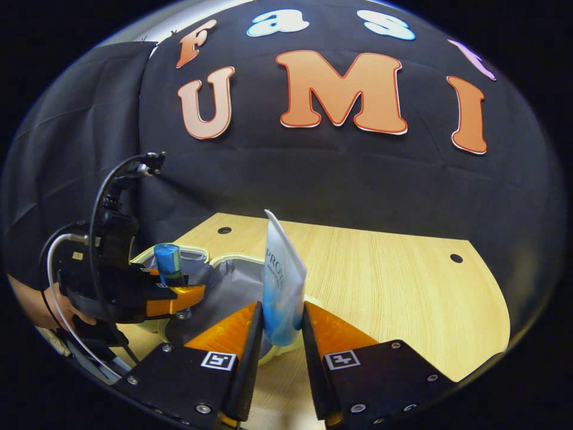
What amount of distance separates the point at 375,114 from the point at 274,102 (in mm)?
291

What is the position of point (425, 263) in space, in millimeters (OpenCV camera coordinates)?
(430, 165, 463)

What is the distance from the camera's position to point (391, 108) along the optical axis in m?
0.386

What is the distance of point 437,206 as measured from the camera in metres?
0.484

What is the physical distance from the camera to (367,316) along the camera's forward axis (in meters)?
0.329

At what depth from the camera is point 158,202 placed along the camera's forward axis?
0.815 metres

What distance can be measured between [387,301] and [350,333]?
0.369 metres

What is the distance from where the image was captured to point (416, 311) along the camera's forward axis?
31.2 centimetres

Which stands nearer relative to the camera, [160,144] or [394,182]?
[394,182]

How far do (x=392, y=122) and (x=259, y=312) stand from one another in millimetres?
558

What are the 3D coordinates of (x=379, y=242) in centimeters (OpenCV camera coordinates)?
(31.0, 10.2, 58.6)

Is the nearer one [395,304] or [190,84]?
[395,304]

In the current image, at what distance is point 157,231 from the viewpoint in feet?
2.843

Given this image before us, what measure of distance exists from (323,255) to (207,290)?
0.337 meters

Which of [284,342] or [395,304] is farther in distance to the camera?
[395,304]

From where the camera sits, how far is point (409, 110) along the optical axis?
0.370 metres

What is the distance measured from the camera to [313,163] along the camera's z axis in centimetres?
55.3

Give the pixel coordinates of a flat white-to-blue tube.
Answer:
(283, 287)
